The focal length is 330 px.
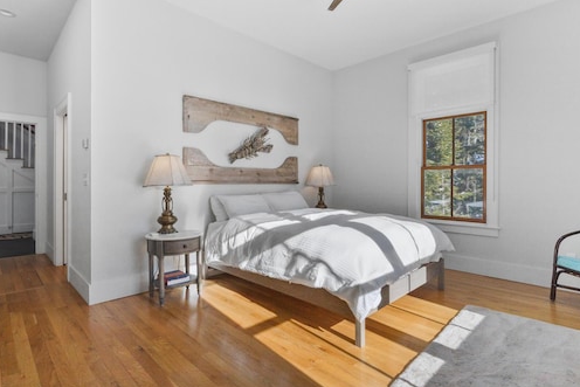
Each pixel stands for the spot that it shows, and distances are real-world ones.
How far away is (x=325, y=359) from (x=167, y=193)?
2.13 metres

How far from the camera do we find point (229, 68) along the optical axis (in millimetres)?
4148

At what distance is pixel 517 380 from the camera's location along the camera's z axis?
6.18ft

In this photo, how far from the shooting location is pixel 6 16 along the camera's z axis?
3.76 m

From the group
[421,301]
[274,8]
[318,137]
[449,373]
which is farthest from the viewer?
[318,137]

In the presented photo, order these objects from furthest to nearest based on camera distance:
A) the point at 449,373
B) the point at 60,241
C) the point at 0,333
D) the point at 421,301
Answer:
1. the point at 60,241
2. the point at 421,301
3. the point at 0,333
4. the point at 449,373

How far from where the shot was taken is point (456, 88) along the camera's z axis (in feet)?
13.6

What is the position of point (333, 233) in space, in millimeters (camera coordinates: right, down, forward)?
(333, 298, 2528)

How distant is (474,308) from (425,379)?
1.35m

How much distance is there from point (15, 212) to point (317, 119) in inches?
245

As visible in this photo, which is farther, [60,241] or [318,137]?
[318,137]

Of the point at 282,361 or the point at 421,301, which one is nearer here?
the point at 282,361

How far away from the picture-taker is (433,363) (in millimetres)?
2048

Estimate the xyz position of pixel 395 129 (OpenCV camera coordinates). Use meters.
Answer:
(1.54, -0.94, 4.80)

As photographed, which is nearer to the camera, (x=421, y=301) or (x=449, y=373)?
(x=449, y=373)

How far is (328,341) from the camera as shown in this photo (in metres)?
2.35

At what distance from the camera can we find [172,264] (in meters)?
3.61

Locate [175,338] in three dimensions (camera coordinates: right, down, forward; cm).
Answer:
(-80, 102, 239)

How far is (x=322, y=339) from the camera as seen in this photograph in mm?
2387

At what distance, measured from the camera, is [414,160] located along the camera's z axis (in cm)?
460

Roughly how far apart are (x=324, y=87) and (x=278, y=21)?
1.75 metres

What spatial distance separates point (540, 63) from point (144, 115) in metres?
4.25

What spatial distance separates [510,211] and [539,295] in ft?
3.17
